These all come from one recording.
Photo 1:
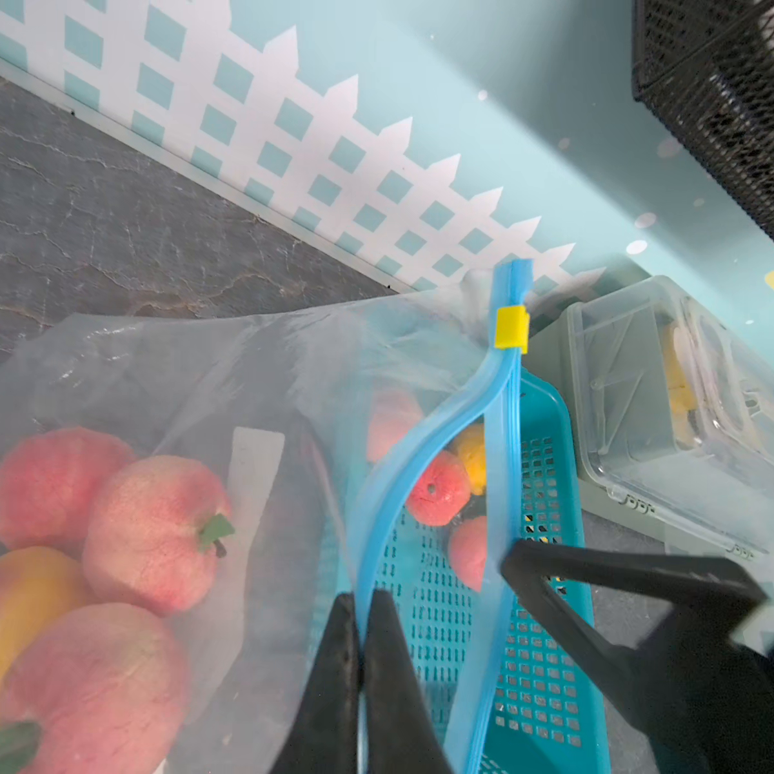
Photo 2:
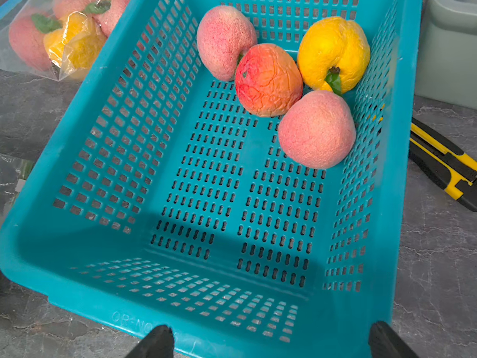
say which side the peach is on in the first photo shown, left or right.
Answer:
left
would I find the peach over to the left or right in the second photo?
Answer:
right
